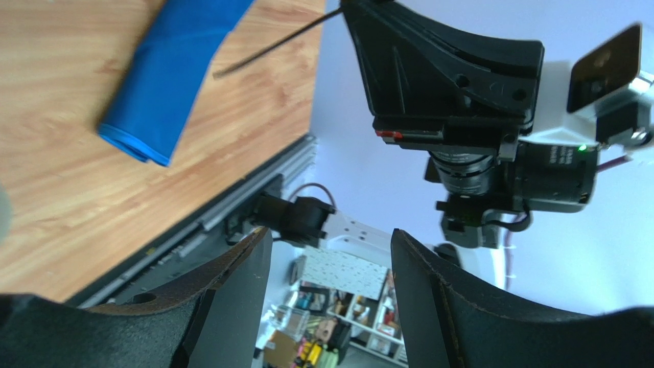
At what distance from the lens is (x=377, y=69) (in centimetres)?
21.3

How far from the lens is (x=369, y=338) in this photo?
314.2 cm

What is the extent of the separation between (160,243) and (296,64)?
40.5 cm

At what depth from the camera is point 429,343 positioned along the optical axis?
86 millimetres

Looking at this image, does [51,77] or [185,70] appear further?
[185,70]

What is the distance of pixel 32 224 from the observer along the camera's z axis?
261 mm

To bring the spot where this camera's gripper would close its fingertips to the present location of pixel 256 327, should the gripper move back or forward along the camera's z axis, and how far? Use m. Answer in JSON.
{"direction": "back", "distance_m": 0.031}

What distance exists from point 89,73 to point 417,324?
1.019 ft

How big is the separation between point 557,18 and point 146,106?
69.9 centimetres

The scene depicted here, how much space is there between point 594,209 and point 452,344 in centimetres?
86.0

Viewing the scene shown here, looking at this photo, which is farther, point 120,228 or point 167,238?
point 167,238

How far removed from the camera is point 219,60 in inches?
16.44

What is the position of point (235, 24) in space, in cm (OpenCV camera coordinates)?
(-11.3, -19.1, 38.6)

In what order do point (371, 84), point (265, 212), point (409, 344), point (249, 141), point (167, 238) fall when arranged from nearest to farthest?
point (409, 344) → point (371, 84) → point (167, 238) → point (249, 141) → point (265, 212)

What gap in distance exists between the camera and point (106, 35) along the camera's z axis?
0.272 metres

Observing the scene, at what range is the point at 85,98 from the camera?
0.890ft

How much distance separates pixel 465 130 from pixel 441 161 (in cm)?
5.3

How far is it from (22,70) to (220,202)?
316 millimetres

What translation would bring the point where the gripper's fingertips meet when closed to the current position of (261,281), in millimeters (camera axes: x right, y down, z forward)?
(-25, 16, -26)

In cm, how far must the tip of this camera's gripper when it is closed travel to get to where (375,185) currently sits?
74.8

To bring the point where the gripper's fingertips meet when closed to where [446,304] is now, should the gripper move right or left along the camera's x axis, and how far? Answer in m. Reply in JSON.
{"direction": "right", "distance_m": 0.027}

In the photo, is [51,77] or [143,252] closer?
[51,77]

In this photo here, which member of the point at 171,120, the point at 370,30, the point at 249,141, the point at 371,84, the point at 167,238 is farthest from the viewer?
the point at 249,141

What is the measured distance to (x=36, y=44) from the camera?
0.229 meters

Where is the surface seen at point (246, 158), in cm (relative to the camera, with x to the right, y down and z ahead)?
(-14.5, -4.9, 56.0)

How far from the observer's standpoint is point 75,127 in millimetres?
271

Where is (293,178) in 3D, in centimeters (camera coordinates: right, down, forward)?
(-9.2, -2.1, 79.4)
